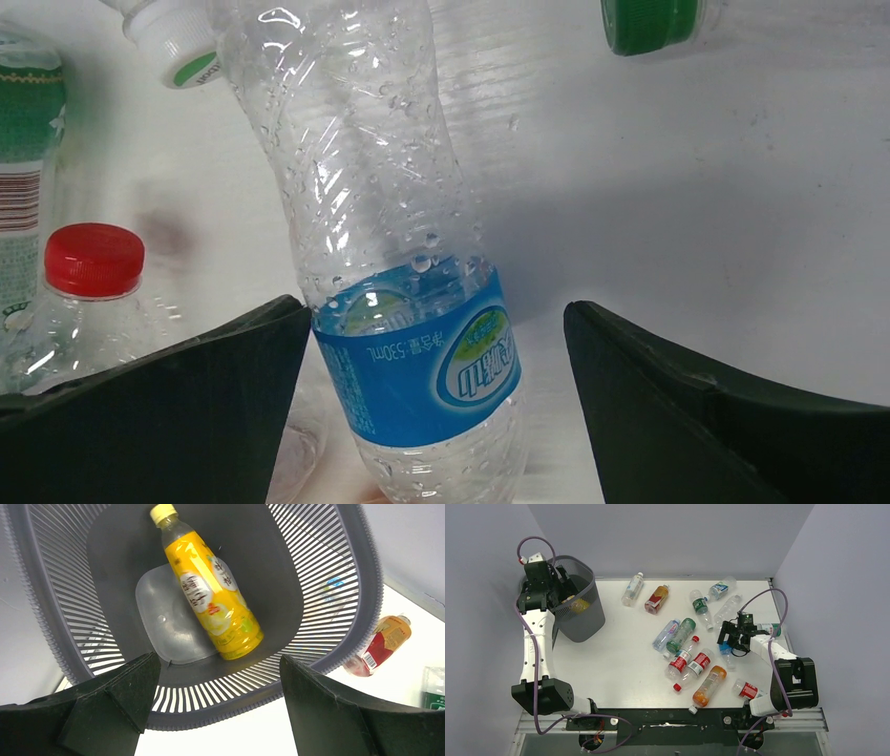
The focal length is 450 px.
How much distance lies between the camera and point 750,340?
16.8cm

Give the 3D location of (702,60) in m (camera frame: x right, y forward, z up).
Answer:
(0.084, 0.144, 0.061)

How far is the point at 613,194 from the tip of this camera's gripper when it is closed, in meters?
0.076

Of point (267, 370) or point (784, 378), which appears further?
point (784, 378)

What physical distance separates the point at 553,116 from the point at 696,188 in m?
0.055

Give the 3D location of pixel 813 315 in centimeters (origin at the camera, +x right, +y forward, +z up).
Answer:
(13.4, 16.1, -2.4)

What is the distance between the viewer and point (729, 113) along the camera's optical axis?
0.147m

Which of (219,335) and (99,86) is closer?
(219,335)

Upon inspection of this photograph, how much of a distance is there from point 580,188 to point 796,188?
0.070 meters

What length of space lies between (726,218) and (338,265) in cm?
13.3

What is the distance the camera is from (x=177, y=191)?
200 millimetres

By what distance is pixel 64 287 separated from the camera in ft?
0.559

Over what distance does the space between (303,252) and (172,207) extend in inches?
4.23

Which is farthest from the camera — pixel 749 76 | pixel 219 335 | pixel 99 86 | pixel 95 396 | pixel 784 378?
pixel 99 86

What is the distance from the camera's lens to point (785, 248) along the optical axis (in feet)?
0.511

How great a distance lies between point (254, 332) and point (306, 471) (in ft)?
0.396

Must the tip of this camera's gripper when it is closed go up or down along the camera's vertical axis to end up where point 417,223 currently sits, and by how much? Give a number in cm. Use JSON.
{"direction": "up", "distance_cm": 2.6}

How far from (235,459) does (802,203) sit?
0.608 feet

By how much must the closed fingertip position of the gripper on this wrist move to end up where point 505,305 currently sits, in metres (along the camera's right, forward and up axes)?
(0.029, 0.034, -0.004)

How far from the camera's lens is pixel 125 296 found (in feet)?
0.603

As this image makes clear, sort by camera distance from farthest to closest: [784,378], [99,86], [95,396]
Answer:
1. [99,86]
2. [784,378]
3. [95,396]

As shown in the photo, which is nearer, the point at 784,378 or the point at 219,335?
the point at 219,335

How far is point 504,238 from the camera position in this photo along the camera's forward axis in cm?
17.5

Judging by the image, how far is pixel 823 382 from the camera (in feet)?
0.549

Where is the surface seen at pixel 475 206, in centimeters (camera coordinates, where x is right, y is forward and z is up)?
(1.3, 17.4, 1.7)

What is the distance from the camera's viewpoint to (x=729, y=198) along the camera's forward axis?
0.155m

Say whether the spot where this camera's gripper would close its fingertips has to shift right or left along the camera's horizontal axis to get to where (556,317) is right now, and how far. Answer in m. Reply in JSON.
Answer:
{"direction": "right", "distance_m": 0.048}
